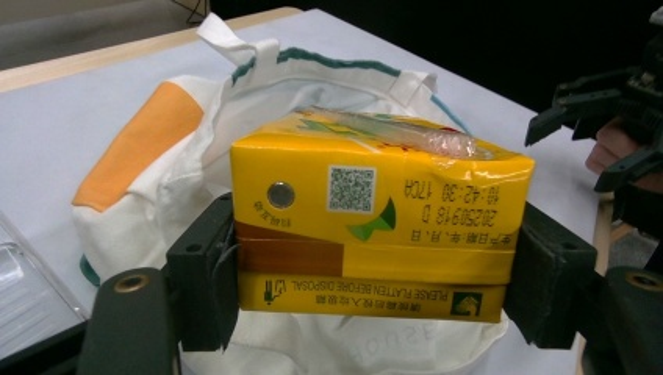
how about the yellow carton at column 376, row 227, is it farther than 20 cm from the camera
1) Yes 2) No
2)
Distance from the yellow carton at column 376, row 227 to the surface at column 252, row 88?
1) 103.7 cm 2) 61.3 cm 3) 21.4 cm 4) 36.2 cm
3)
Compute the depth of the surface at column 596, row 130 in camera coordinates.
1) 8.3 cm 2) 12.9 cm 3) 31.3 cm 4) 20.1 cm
3)
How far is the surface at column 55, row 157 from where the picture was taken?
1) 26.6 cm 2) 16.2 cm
1)
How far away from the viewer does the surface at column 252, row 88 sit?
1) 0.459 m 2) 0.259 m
2)
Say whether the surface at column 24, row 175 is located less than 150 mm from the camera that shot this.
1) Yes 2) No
2)
